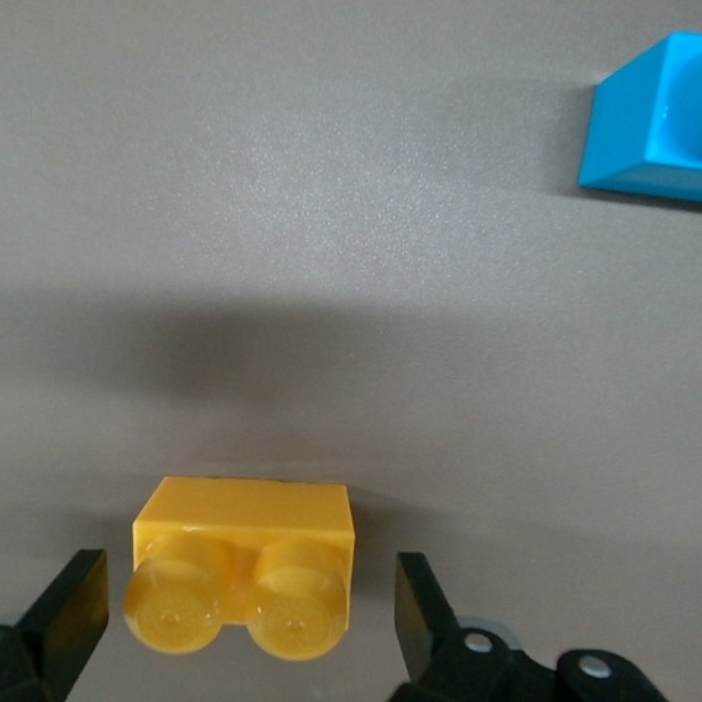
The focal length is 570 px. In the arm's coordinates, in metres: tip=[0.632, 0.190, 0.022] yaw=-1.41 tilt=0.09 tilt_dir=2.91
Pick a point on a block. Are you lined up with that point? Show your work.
Block: pixel (246, 552)
Going straight down, the gripper lands at: (252, 571)
Gap right in the image ≈ -0.001 m
Gap up in the image ≈ 0.009 m
Image right, in the arm's axes = (cos(yaw), sin(yaw)) = (cos(-1.41), sin(-1.41)) = (0.160, -0.987)
Image up, in the arm's axes = (-sin(yaw), cos(yaw)) = (0.987, 0.160)
Move = gap right × image right + gap up × image up = -0.001 × (0.160, -0.987) + 0.009 × (0.987, 0.160) = (0.009, 0.002) m
Target = tip + move = (0.632, 0.190) + (0.009, 0.002) = (0.641, 0.192) m
Length of the move = √(0.009² + 0.002²) = 0.009 m
Lined up (within 0.02 m)? 0.009 < 0.02, so yes
